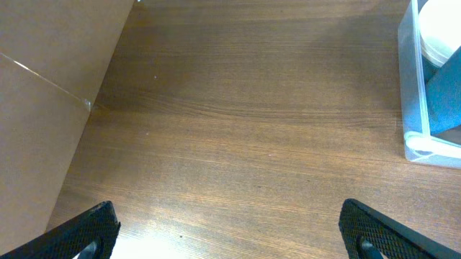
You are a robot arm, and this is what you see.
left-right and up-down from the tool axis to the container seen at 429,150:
27 centimeters to the right, 9 centimeters down
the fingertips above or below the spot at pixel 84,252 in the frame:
above
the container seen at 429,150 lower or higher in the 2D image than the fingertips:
higher
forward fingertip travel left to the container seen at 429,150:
21 centimeters
